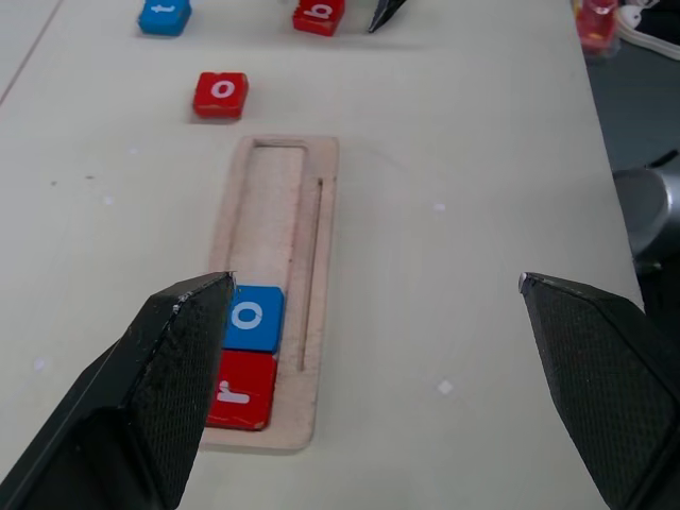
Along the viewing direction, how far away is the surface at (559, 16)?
297mm
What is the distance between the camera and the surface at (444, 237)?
217mm
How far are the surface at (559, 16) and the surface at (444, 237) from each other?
210mm
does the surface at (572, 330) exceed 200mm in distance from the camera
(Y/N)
N
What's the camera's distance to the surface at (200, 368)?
80mm
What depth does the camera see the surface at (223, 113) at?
254mm
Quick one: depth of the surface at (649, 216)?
343mm
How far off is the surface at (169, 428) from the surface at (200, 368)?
14mm
